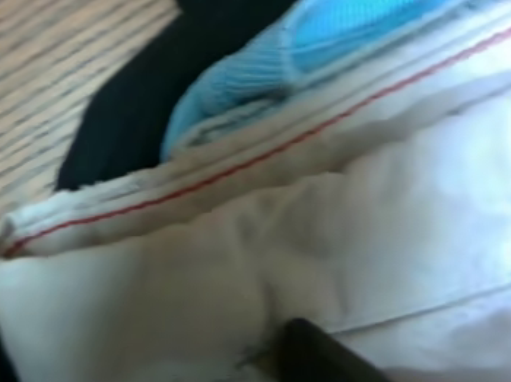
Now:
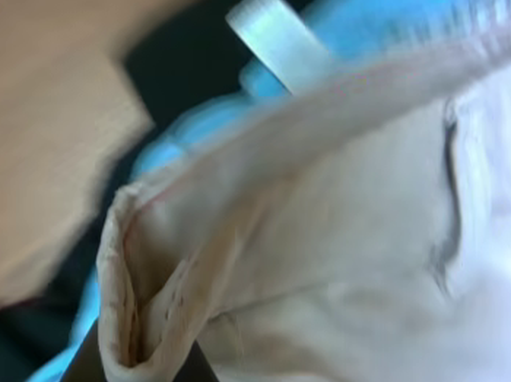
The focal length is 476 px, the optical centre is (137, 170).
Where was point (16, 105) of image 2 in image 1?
out of view
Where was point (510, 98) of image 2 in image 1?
out of view
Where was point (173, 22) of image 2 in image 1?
out of view
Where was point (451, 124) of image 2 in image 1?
out of view
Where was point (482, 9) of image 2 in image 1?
out of view
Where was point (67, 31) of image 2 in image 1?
out of view
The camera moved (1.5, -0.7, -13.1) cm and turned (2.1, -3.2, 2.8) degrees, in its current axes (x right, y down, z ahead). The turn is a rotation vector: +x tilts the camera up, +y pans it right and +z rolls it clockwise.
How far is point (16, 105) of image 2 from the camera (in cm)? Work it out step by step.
Match in image 1: out of view, so can't triangulate
Estimated depth ≈ 27.0 cm
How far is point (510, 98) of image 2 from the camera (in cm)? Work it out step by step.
Match in image 1: out of view, so can't triangulate
Estimated depth ≈ 20.8 cm
